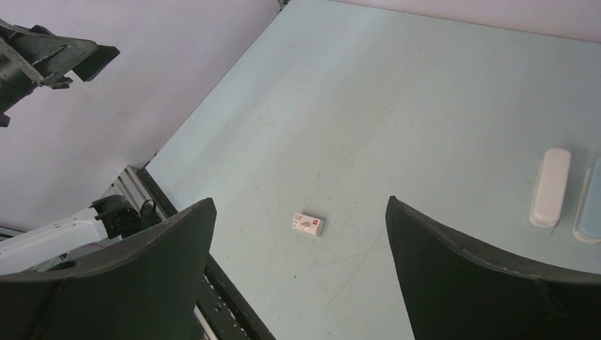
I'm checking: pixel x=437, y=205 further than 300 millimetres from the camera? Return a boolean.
True
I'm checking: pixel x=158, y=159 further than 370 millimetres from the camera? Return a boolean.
True
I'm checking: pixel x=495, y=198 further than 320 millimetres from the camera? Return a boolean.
True
